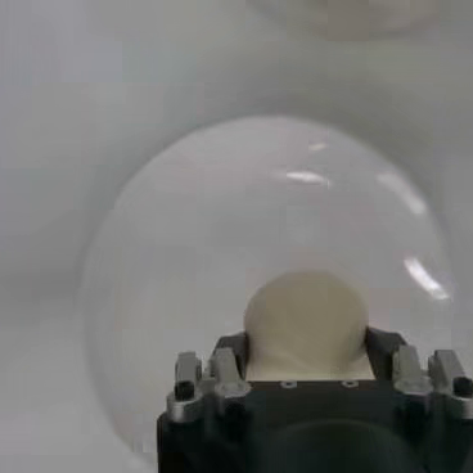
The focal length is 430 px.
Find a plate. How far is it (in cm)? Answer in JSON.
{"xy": [196, 230], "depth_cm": 34.3}
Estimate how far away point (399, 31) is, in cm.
39.2
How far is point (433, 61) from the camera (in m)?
0.40
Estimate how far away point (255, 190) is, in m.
0.35
